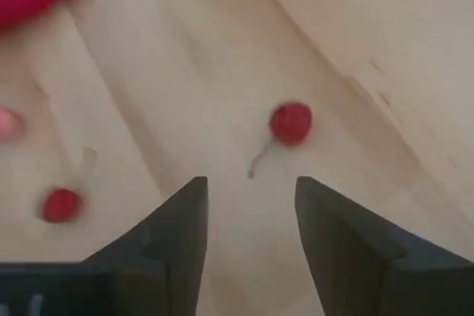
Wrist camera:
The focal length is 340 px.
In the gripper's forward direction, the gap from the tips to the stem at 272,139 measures 4 in.
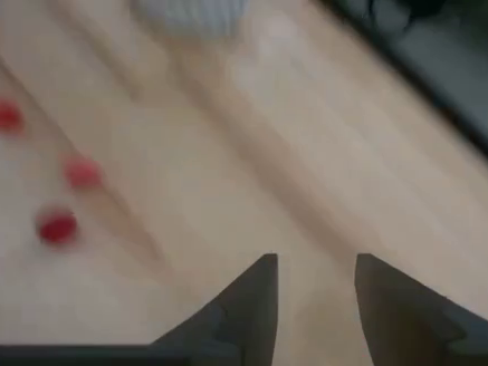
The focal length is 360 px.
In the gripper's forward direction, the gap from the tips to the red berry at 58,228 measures 6 in.
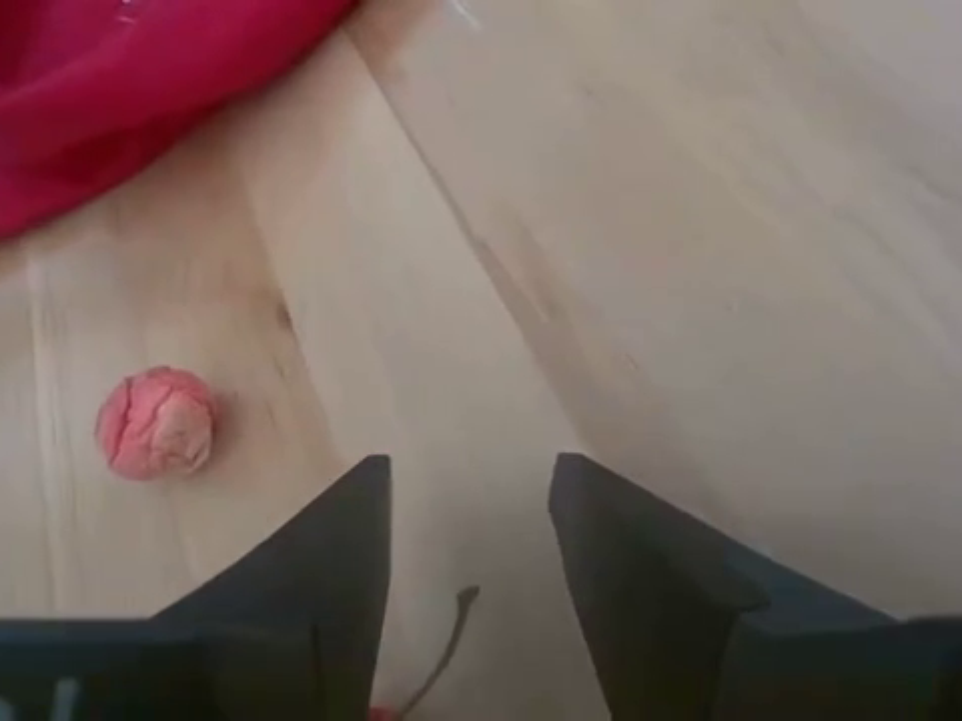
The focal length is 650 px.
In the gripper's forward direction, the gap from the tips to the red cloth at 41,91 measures 3 in.
